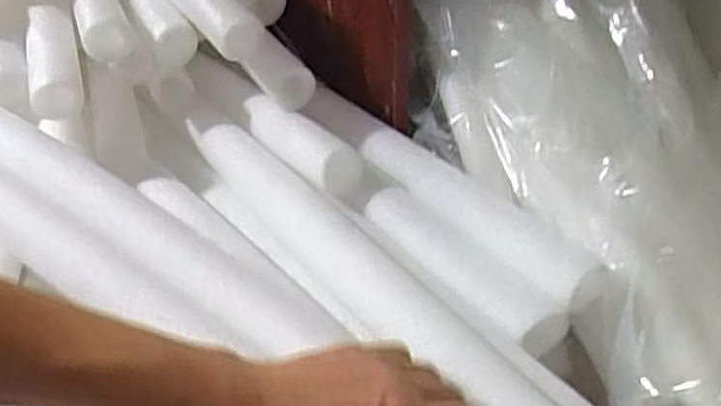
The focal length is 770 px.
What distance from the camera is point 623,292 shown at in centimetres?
54.8

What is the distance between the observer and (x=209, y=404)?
1.188 feet

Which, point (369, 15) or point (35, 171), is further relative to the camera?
point (369, 15)

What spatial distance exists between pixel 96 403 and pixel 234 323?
0.16 m

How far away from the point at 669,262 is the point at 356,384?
0.901 feet

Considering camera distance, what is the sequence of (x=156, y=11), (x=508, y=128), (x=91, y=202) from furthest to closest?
(x=156, y=11) → (x=508, y=128) → (x=91, y=202)

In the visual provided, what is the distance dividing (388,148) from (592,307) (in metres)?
0.23

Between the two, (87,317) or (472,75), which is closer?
(87,317)

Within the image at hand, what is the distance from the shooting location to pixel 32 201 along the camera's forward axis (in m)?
0.56

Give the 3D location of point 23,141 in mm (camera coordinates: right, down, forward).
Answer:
(-268, -48, 591)

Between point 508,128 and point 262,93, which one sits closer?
point 508,128

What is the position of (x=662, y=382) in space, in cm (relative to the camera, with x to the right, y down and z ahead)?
(19.4, 11.4, 52.4)

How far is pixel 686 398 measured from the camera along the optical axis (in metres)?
0.51

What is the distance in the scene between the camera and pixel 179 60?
2.327ft

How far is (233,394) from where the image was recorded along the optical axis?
367 mm

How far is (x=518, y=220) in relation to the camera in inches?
24.00

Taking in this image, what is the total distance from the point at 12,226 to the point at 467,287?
337 millimetres

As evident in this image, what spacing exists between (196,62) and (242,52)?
5.9 centimetres

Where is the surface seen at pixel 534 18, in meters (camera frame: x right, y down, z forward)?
(0.141, -0.150, 0.627)

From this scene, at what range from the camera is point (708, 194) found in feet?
1.94

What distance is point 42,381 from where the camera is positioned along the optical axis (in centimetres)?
35.0

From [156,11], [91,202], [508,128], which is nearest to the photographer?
[91,202]

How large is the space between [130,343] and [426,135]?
40.5 centimetres
